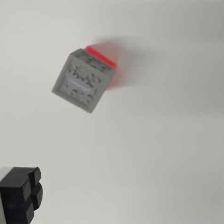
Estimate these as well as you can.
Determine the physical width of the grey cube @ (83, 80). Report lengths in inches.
2.2
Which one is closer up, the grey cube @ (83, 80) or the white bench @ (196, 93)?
grey cube
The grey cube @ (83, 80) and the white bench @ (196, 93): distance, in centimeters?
19.8
